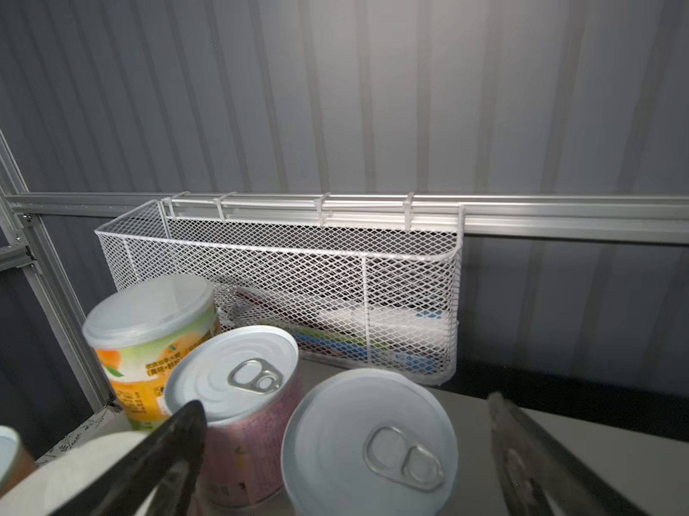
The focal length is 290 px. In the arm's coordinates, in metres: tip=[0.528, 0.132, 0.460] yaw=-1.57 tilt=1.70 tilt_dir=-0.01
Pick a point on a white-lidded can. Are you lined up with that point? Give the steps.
White-lidded can: pixel (240, 373)
Where the gripper would land if lowered straight down: (351, 499)
Error right in the image ≈ -0.064 m
Error up in the image ≈ 0.066 m
Image right, in the arm's axes = (cos(yaw), sin(yaw)) = (cos(-1.57), sin(-1.57)) = (0.001, -1.000)
Image up, in the arm's axes = (-sin(yaw), cos(yaw)) = (1.000, 0.001)
Move = error right × image right + error up × image up = -0.064 × (0.001, -1.000) + 0.066 × (1.000, 0.001) = (0.066, 0.064) m
Goal = tip + move = (0.528, 0.132) + (0.066, 0.064) = (0.594, 0.196) m
Length of the move = √(0.066² + 0.064²) = 0.092 m
Lined up (within 0.02 m)? 0.092 ≥ 0.02, so no
